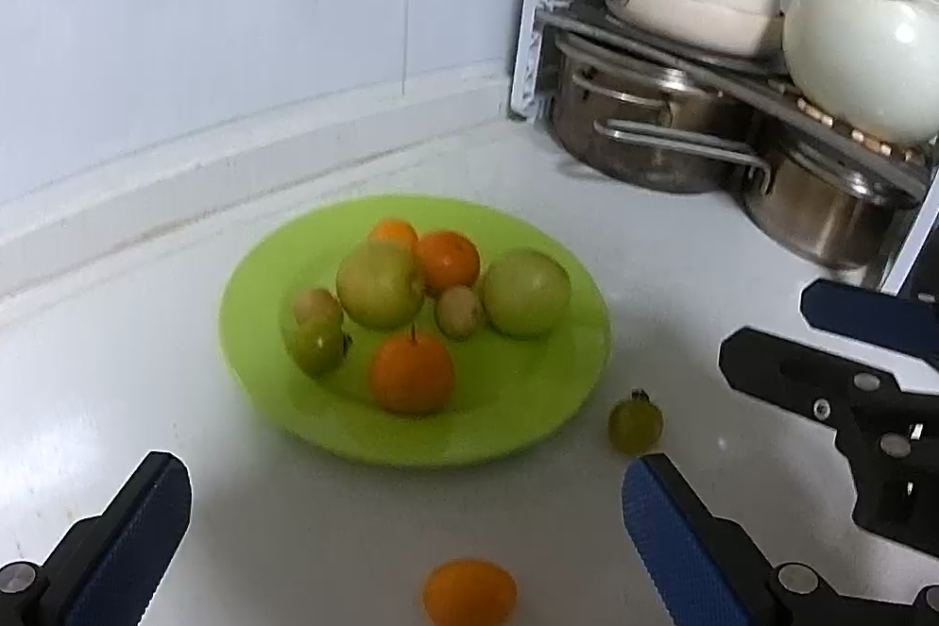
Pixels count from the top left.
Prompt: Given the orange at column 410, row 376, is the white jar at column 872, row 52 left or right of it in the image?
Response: Right.

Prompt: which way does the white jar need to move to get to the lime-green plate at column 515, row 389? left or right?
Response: Left.

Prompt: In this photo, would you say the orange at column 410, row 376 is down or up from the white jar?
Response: Down.

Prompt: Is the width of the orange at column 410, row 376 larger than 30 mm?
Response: Yep.

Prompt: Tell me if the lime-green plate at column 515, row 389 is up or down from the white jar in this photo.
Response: Down.

